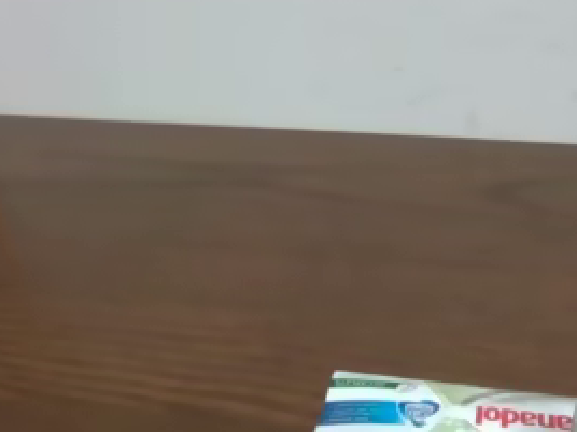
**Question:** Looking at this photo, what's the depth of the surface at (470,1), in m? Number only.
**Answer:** 0.557

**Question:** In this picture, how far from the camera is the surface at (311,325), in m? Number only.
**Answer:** 0.400

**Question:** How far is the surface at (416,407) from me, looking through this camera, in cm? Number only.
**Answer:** 28.7

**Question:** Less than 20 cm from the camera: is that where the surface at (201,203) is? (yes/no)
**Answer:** No

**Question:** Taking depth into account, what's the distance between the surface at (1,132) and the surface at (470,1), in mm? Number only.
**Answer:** 443

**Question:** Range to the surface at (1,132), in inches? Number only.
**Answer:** 28.2

